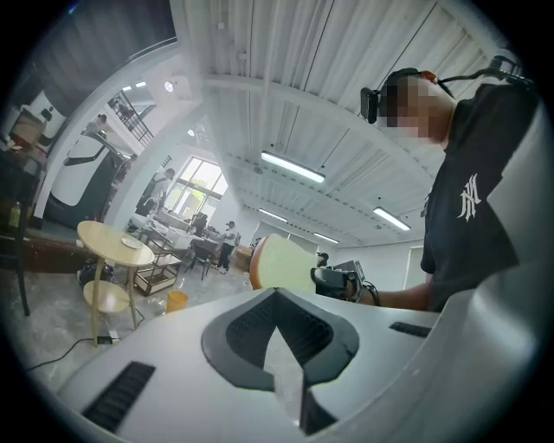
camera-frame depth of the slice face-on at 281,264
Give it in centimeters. 19.2
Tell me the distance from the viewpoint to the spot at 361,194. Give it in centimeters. 251.4
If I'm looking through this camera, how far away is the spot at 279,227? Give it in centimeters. 441.1
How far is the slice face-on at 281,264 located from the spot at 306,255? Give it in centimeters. 6.4
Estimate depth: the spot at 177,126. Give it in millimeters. 1149
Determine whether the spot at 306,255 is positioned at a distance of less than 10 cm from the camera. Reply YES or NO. NO
